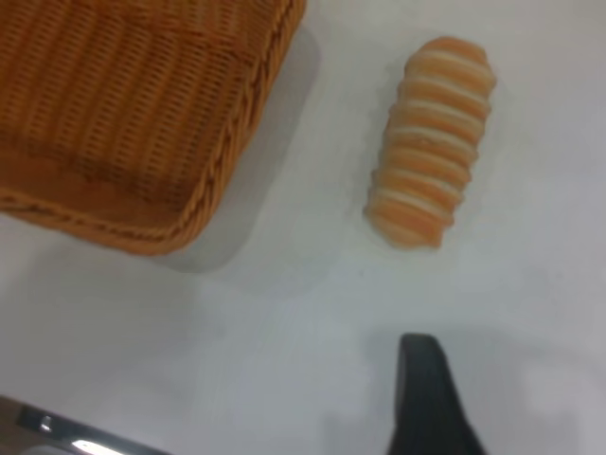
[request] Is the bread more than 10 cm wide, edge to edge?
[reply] no
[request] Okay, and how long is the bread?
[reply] approximately 14.8 cm
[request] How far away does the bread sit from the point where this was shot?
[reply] approximately 37.1 cm
